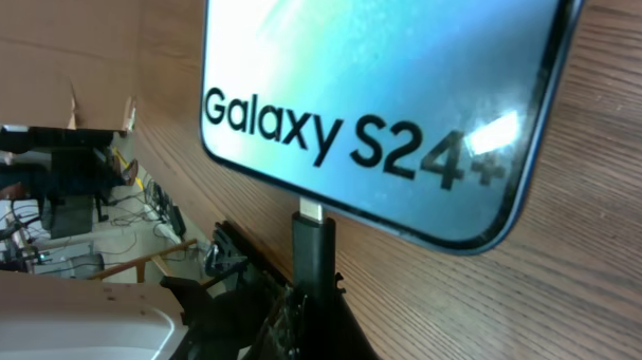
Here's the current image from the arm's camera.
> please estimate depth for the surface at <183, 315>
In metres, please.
0.302 metres
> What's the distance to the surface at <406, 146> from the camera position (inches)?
2.4 inches
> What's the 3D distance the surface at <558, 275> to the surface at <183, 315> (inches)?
11.9 inches
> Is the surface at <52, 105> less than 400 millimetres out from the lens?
no
